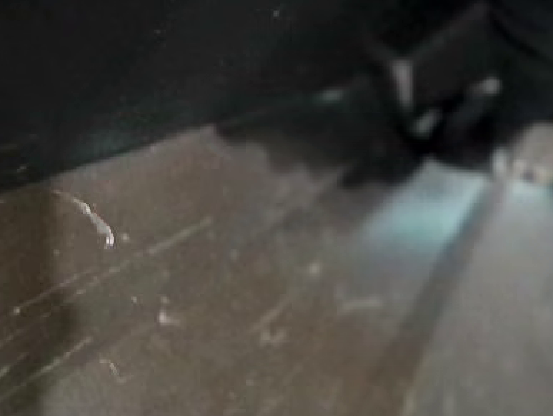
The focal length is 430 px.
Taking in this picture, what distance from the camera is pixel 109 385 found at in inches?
4.69

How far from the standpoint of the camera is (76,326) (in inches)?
4.63

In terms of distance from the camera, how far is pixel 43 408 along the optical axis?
0.105m

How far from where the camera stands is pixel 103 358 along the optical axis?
0.400 feet

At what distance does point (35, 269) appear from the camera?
110 mm
